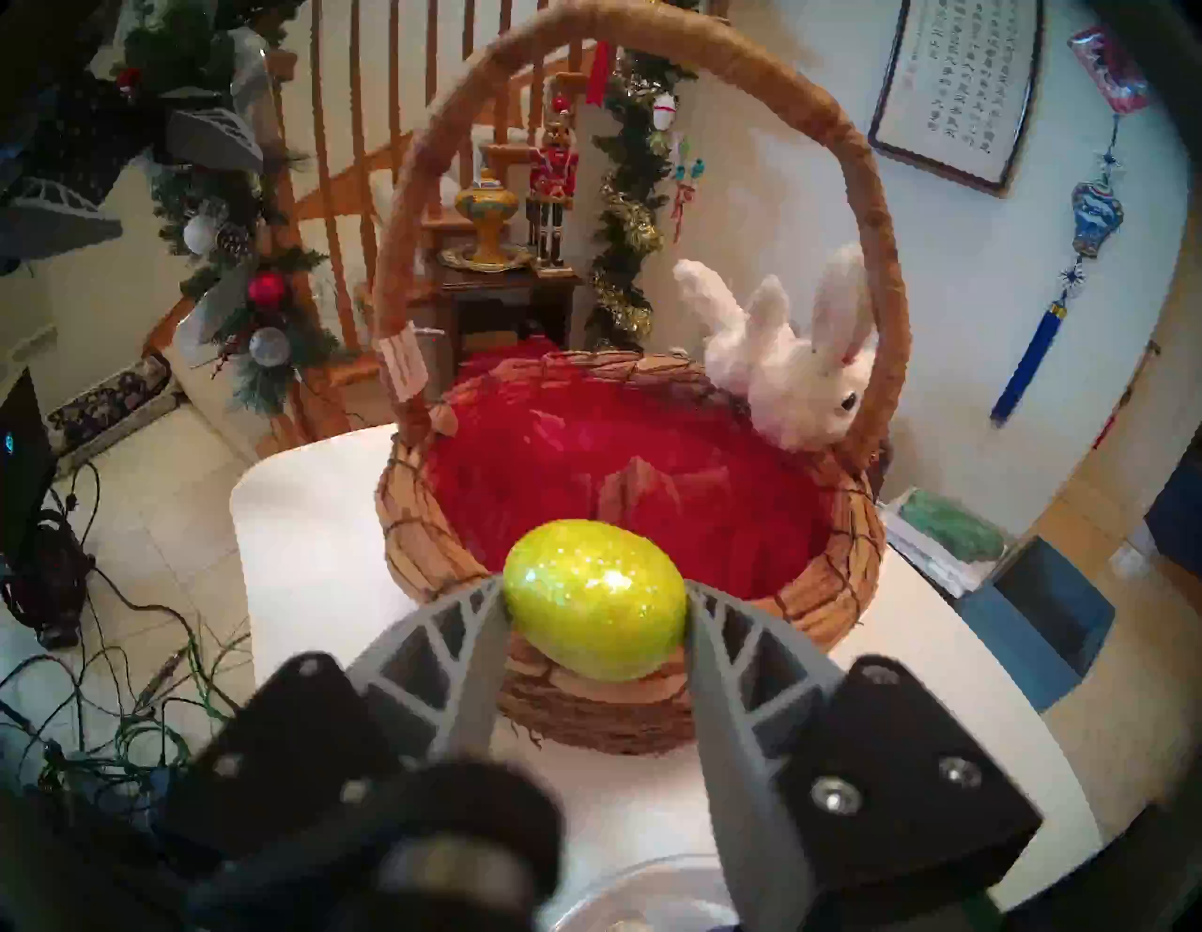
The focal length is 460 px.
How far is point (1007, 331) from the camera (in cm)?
95.5
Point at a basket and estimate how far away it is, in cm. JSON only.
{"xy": [839, 553], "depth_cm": 18.5}
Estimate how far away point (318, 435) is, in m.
1.151
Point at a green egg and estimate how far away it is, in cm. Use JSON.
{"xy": [596, 608], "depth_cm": 9.3}
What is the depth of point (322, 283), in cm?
115.4
